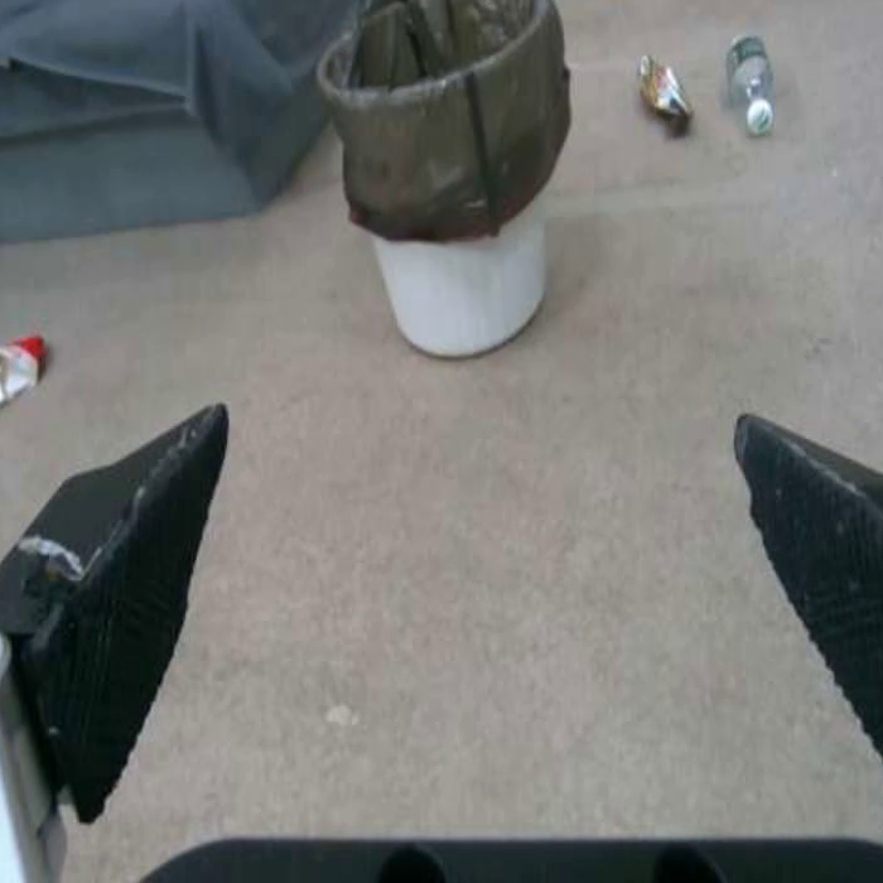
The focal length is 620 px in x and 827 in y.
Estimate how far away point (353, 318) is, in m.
0.86
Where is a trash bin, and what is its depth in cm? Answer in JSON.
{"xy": [443, 90], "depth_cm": 56.4}
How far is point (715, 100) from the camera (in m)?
0.99
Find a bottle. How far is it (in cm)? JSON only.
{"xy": [751, 77], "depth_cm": 92.3}
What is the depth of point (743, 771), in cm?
41.2
